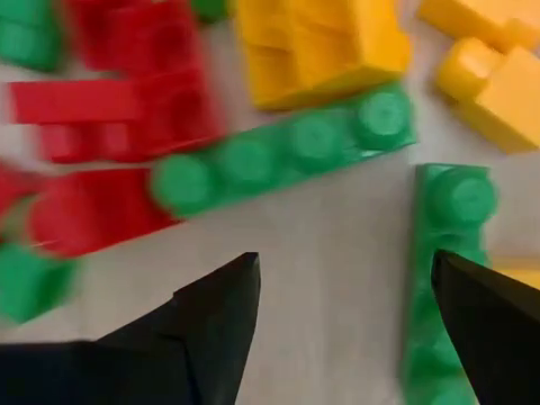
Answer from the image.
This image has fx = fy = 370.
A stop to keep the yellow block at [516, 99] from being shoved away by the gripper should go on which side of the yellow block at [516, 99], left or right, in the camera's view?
right
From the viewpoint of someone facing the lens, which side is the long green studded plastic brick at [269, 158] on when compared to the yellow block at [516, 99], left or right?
right
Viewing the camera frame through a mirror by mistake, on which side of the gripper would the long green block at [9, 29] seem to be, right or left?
right
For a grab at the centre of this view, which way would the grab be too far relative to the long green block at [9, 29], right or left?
right
